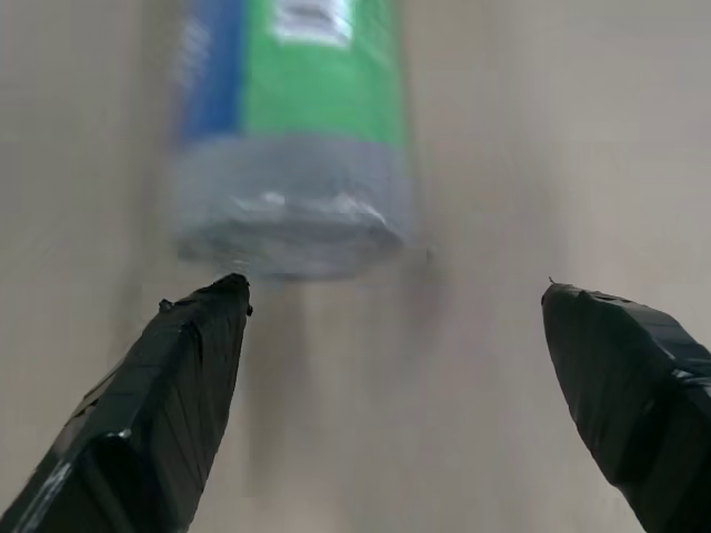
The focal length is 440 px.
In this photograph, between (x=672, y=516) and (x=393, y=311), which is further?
(x=393, y=311)

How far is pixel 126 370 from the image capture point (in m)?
0.06

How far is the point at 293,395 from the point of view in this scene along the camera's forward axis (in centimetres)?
11.2

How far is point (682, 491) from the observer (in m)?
0.06

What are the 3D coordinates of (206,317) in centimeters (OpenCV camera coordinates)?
(-2.4, 0.9, 7.4)

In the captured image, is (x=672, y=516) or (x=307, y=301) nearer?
(x=672, y=516)

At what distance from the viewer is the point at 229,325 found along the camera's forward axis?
3.33 inches

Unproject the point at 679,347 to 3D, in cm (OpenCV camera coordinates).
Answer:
(4.9, 1.2, 6.4)

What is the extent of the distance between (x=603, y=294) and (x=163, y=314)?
8.1 centimetres

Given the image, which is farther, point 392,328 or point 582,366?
point 392,328

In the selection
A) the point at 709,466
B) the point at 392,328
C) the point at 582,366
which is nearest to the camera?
the point at 709,466

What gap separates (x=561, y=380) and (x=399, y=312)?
0.04 metres

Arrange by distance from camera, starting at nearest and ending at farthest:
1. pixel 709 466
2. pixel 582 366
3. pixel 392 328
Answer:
pixel 709 466 < pixel 582 366 < pixel 392 328

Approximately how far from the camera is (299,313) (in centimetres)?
11.9

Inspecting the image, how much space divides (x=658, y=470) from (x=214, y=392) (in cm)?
7.2

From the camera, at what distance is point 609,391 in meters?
0.07

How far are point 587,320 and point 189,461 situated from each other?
0.07 metres

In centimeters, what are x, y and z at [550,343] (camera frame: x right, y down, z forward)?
(4.5, 1.7, 9.8)

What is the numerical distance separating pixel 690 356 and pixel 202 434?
0.08m

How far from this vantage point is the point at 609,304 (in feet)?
0.25

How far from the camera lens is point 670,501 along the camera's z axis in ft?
0.20

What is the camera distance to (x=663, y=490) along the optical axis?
62 millimetres
